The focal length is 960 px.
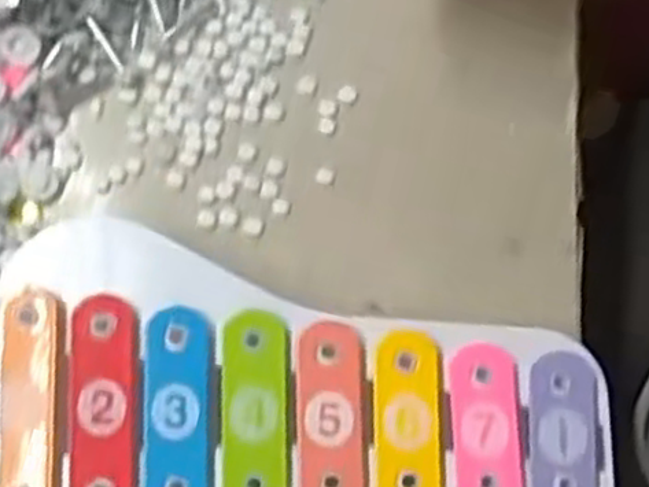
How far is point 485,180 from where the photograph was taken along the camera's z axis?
0.40 meters

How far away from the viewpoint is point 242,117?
1.333 ft

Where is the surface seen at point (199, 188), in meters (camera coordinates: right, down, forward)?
(-0.052, -0.023, 0.399)

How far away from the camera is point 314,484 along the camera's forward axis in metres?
0.34

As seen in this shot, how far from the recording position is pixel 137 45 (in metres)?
0.41

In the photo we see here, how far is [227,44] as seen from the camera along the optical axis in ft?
1.35

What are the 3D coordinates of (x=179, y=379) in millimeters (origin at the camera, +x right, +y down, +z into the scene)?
(-53, 49, 346)

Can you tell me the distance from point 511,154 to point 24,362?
8.26 inches

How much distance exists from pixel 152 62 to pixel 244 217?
0.08 m

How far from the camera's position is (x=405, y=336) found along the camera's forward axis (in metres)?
0.35

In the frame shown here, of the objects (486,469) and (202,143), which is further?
(202,143)

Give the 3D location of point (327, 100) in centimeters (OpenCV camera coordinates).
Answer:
(0.1, -6.0, 40.7)

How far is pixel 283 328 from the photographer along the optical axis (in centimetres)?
35.2

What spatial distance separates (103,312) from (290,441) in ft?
0.27

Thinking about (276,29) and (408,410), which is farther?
(276,29)

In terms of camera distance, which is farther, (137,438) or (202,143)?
(202,143)

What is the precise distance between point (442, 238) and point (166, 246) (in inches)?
4.46

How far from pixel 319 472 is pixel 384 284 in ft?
0.28

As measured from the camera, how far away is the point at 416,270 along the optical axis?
0.39 meters

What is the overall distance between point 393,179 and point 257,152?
58 millimetres

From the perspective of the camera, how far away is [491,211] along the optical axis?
15.64 inches
